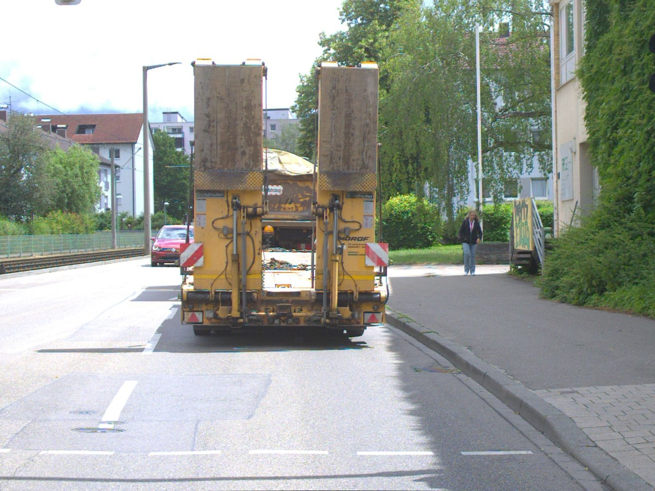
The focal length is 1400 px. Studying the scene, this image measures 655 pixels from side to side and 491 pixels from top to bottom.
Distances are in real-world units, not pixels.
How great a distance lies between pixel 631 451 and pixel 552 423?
1.13 m

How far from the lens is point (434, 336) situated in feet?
60.5

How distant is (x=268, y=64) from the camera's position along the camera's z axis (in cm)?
1657

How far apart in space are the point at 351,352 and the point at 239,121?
325 cm

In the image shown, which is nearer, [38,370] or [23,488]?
[23,488]

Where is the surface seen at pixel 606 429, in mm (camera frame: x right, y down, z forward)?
(1993, 1308, 10044)

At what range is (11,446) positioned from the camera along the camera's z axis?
985 cm

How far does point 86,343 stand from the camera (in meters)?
18.4

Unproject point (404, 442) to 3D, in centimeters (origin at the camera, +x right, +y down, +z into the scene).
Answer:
(56, 142, 1021)

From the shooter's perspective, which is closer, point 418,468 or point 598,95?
point 418,468

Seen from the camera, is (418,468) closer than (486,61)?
Yes

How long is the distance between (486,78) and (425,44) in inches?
114

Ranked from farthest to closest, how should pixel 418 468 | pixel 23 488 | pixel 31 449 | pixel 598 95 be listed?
pixel 598 95
pixel 31 449
pixel 418 468
pixel 23 488

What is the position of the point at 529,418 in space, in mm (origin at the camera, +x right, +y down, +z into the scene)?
(1627, 1390, 11326)

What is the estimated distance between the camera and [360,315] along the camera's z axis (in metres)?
16.9

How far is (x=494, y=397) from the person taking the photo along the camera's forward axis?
42.0 feet

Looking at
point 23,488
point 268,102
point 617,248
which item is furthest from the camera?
point 617,248

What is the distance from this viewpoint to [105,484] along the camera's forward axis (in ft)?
27.7

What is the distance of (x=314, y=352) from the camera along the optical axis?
17490 mm

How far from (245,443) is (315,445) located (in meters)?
0.51

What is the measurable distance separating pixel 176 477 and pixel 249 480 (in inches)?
21.1

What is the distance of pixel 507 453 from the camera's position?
974 centimetres

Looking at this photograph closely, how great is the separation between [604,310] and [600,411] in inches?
419
